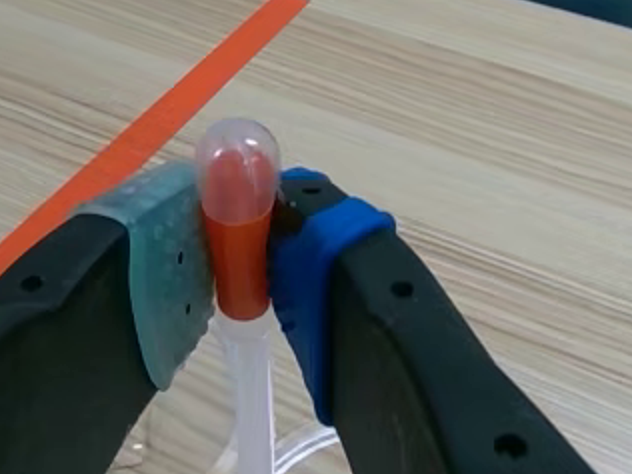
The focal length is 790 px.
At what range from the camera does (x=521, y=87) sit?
379 mm

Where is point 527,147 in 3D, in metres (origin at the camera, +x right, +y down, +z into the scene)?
(0.094, -0.040, 0.346)

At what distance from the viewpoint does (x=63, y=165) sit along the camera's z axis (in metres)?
0.319

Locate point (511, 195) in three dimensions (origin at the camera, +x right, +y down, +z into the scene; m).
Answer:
(0.081, -0.018, 0.324)

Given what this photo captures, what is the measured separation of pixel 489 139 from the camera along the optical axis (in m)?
0.349

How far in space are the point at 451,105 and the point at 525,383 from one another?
0.151 meters

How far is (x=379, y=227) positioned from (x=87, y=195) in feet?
0.754

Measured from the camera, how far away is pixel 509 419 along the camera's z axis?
6.9 cm

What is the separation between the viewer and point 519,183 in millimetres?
330

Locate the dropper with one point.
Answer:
(247, 353)

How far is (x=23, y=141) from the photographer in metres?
0.328

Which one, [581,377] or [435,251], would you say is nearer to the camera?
[581,377]

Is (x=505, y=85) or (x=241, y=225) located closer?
(x=241, y=225)

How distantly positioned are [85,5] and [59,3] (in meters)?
0.014

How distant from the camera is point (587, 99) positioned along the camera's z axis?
37.5 centimetres

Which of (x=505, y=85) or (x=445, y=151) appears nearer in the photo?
(x=445, y=151)

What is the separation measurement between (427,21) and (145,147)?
0.177 meters

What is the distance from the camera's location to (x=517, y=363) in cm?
26.7
